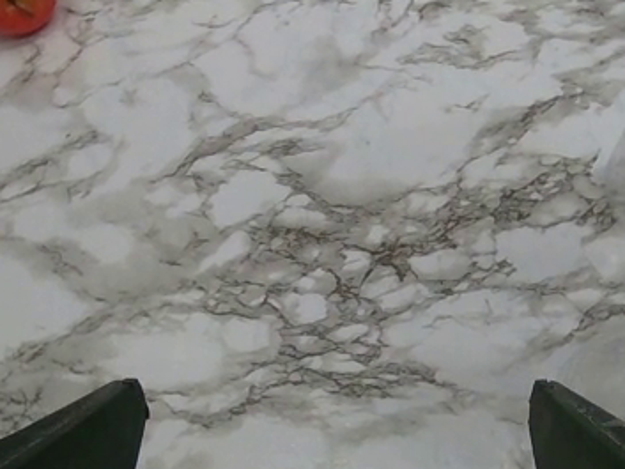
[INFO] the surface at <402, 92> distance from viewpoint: 52.6 cm
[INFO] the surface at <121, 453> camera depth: 13.7 cm
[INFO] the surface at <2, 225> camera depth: 52.1 cm
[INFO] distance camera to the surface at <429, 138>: 50.4 cm
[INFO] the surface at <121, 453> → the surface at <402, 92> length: 42.9 cm
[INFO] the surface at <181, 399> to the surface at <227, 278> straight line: 8.6 cm
